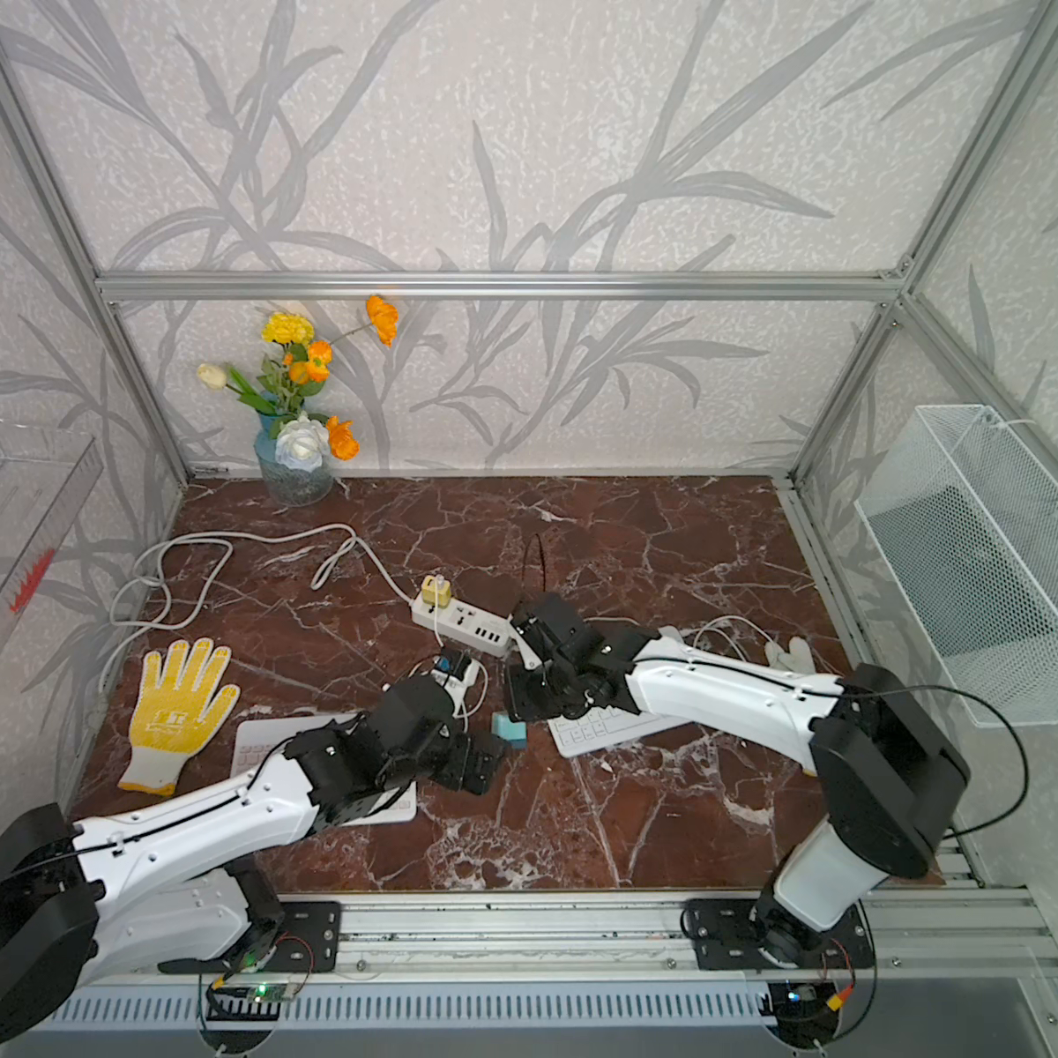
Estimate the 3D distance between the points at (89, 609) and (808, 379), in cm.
124.0
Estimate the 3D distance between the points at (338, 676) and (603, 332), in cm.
68.5
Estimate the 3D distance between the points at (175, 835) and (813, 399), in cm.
116.5
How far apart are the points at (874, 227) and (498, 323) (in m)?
0.548
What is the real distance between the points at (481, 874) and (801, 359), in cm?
94.2
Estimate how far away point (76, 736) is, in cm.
94.3
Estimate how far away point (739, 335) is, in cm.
106.1
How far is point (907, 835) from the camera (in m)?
0.444
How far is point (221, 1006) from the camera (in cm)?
73.5
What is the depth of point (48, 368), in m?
0.891
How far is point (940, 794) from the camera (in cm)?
46.9
